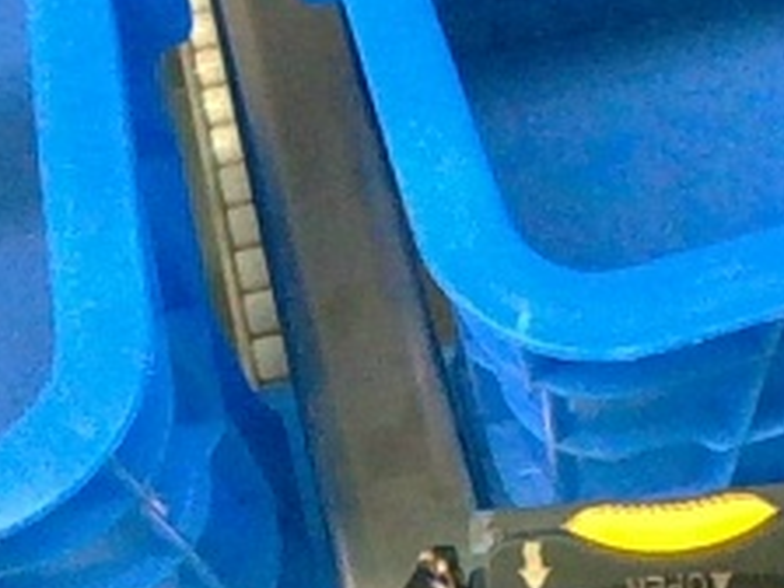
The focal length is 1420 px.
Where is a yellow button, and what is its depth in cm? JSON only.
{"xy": [694, 523], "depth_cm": 9.0}
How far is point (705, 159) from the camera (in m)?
0.413
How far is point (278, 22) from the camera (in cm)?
41.5
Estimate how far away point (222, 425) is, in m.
0.288
